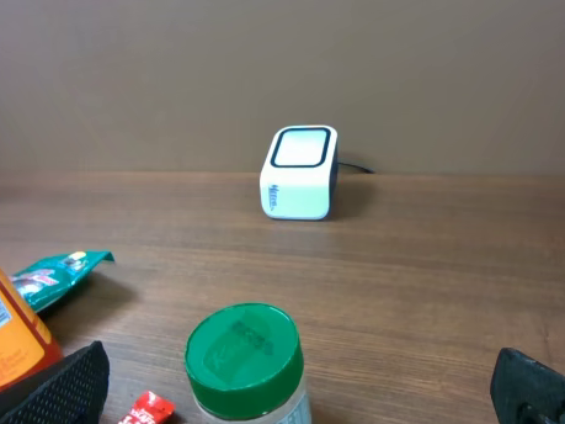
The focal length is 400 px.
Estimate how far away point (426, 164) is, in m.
0.60
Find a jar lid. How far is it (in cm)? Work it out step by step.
Pixel: (245, 358)
Edge pixels: (189, 375), (299, 347)
Span in the image = sqrt((299 - 189)^2 + (375 - 347)^2) = 114 px
Actual span ≈ 5.9 cm
Depth = focal length * actual span / span in the image = 400 * 5.9 / 114 = 20.7 cm
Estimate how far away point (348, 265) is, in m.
0.43
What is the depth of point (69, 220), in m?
0.60
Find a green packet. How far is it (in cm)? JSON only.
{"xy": [53, 275], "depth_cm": 38.2}
